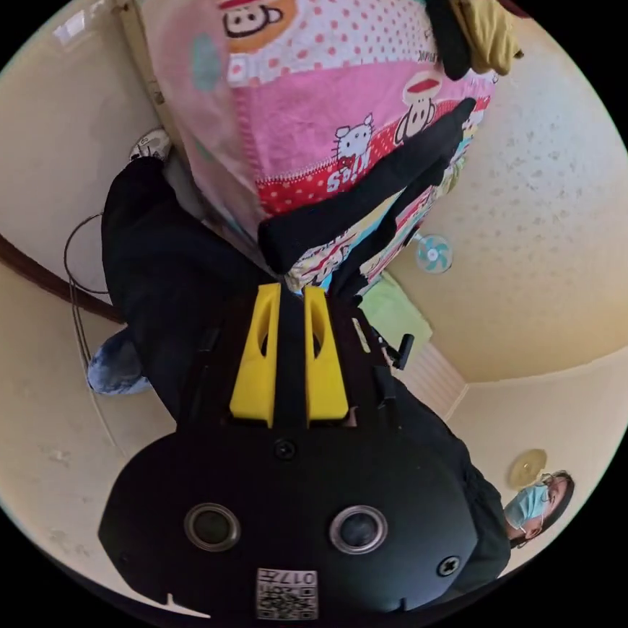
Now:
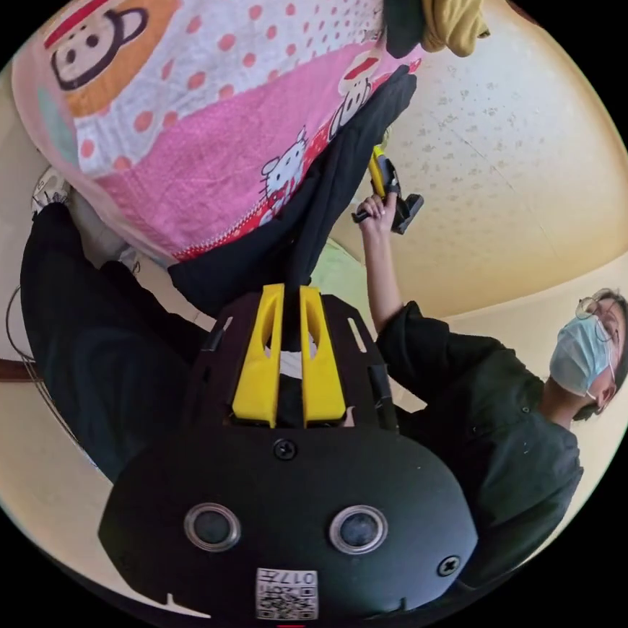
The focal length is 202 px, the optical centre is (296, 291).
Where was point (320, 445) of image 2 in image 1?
on the gripper
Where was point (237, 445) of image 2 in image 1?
on the gripper
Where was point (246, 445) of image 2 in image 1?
on the gripper
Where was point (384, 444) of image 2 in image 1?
on the gripper
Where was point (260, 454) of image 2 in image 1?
on the gripper
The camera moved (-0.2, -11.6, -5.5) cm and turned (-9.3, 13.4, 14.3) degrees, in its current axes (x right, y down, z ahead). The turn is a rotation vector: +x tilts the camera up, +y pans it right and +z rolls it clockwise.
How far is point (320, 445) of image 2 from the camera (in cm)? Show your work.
Same point in image 1: it moves with the camera, so can't triangulate
Depth by eye ≈ 4.7 cm
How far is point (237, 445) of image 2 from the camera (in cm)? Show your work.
Same point in image 1: it moves with the camera, so can't triangulate
Depth by eye ≈ 4.6 cm
